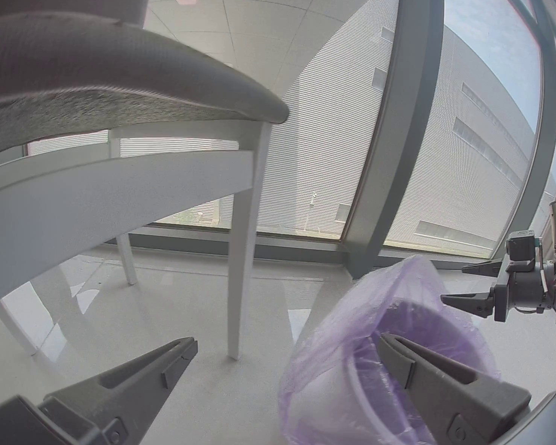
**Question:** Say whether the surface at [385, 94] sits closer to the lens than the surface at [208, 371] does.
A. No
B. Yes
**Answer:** A

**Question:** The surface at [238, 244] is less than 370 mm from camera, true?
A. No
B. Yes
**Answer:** B

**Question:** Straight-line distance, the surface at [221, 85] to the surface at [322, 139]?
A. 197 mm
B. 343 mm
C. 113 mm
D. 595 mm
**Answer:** D

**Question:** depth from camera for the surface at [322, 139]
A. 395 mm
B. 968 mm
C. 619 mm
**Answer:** C

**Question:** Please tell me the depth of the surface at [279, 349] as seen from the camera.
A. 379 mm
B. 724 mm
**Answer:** A

